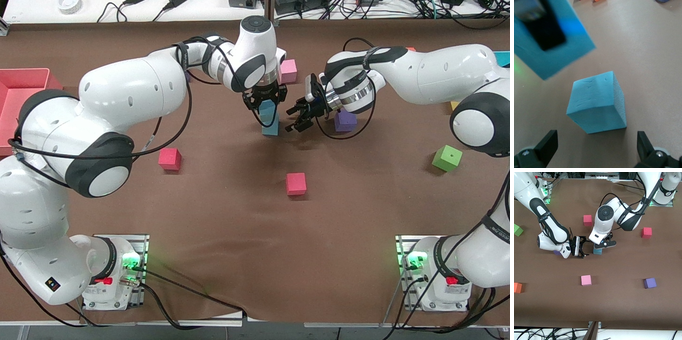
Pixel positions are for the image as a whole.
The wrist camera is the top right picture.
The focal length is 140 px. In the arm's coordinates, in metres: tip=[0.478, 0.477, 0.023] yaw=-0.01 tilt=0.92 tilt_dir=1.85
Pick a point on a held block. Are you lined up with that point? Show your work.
Held block: pixel (547, 63)
Where the gripper would land if lowered vertically: (608, 142)
Error right in the image ≈ -0.031 m
Error up in the image ≈ 0.056 m
Image right, in the arm's axes = (cos(yaw), sin(yaw)) = (cos(-0.01), sin(-0.01)) = (1.000, -0.010)
Image up, in the arm's axes = (-sin(yaw), cos(yaw)) = (0.010, 1.000)
Move = error right × image right + error up × image up = -0.031 × (1.000, -0.010) + 0.056 × (0.010, 1.000) = (-0.030, 0.056) m
Target = tip + move = (0.478, 0.477) + (-0.030, 0.056) = (0.448, 0.533) m
Length of the move = √((-0.030)² + 0.056²) = 0.064 m
Lined up (within 0.02 m)? 0.064 ≥ 0.02, so no
